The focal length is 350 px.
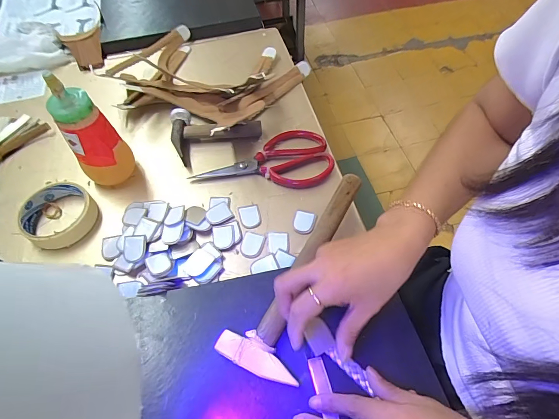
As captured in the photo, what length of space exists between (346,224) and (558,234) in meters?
0.272

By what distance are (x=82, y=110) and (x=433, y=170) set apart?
1.266 ft

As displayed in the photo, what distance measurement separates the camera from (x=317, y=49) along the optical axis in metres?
1.768

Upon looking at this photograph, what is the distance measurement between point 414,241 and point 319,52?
1.678 meters

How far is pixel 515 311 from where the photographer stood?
0.209 m

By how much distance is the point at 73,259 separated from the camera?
42.3 cm

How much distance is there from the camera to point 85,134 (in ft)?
1.317

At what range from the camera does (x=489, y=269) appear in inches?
8.76

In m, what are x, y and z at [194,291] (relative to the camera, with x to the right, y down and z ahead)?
(-0.091, 0.088, 0.372)

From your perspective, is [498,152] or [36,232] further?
[36,232]

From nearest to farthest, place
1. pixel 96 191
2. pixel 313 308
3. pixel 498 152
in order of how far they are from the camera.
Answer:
pixel 313 308, pixel 498 152, pixel 96 191

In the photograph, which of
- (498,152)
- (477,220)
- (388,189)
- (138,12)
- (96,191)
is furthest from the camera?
(388,189)

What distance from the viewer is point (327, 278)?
292mm

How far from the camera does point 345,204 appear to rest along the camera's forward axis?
1.351 ft

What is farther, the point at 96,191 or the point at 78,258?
the point at 96,191

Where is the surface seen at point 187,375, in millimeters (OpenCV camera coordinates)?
(-87, 158, 328)

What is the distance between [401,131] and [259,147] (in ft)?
3.786

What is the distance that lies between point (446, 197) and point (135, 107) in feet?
1.508

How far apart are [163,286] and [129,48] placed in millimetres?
493

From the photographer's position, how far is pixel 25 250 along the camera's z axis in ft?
1.425

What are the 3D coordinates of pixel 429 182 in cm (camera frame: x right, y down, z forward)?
(15.1, -2.8, 34.8)

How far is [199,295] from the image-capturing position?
36.9cm

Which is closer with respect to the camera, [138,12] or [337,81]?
[138,12]
